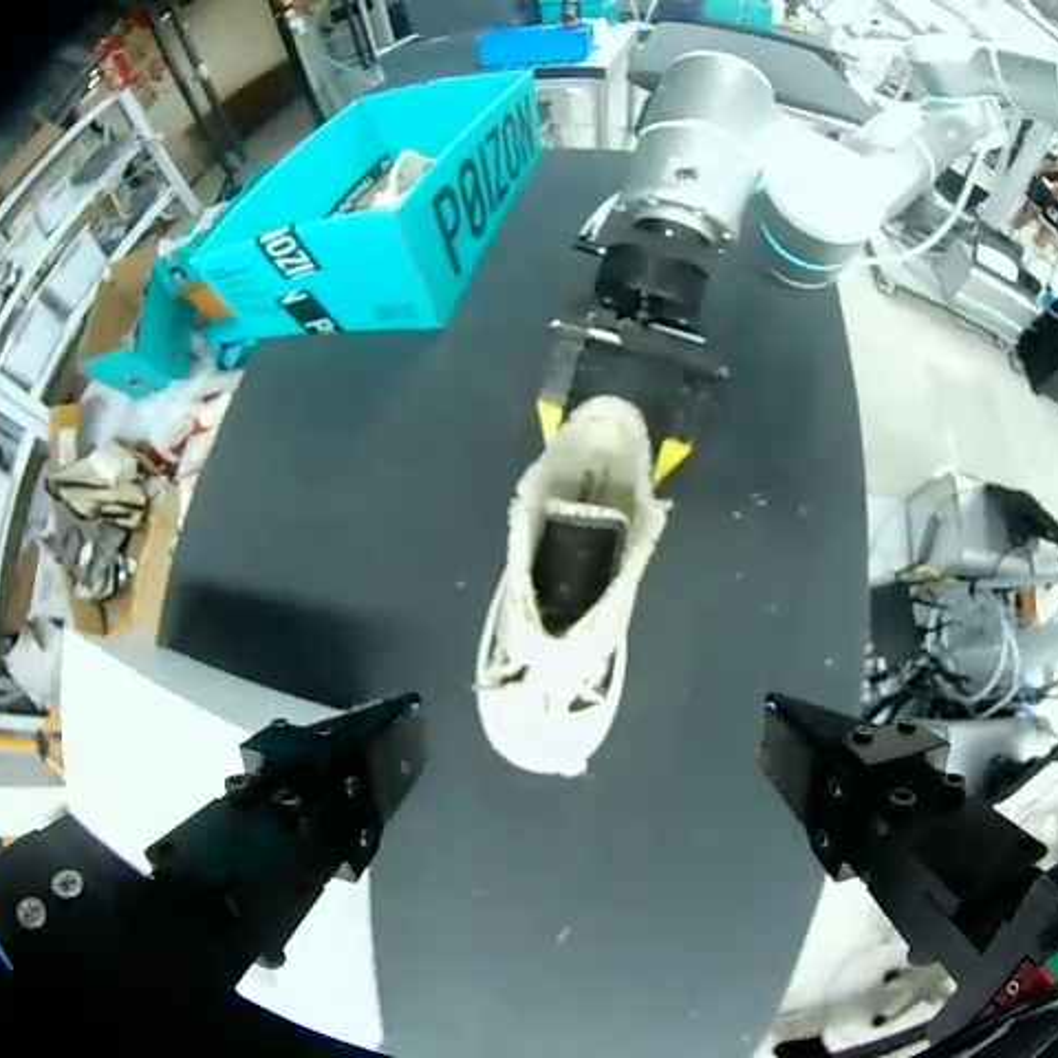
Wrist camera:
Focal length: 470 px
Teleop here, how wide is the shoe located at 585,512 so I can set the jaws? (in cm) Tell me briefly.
7.3 cm
